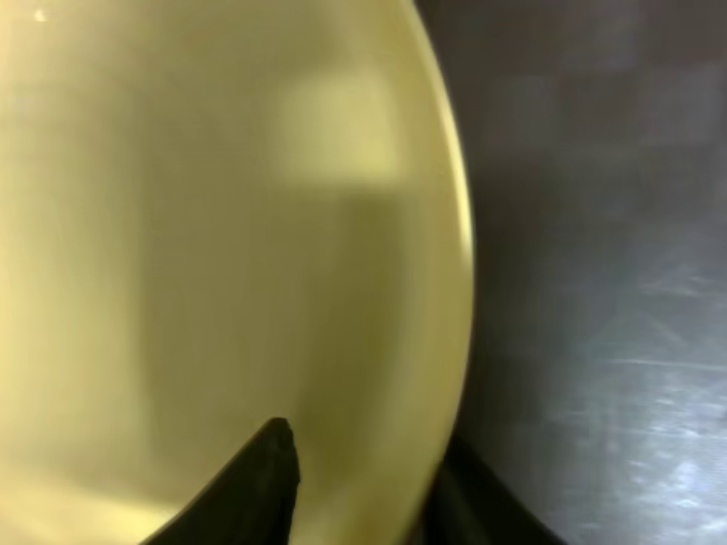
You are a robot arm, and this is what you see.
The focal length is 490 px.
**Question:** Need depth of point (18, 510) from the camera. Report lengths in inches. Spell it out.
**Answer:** Four inches.

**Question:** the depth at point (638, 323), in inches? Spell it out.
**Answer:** Three inches.

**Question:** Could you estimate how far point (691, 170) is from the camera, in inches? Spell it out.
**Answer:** Three inches.

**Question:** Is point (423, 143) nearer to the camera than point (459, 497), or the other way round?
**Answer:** Point (459, 497).

